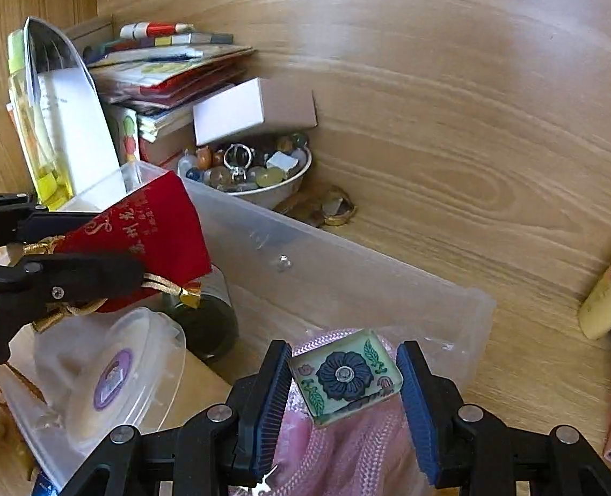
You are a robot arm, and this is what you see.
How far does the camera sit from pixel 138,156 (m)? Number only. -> 0.239
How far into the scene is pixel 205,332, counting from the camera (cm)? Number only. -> 15.4
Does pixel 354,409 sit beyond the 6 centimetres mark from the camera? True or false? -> true
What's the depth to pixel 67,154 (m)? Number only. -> 0.290
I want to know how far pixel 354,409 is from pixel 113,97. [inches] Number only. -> 10.5
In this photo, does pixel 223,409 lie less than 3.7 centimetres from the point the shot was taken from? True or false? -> false
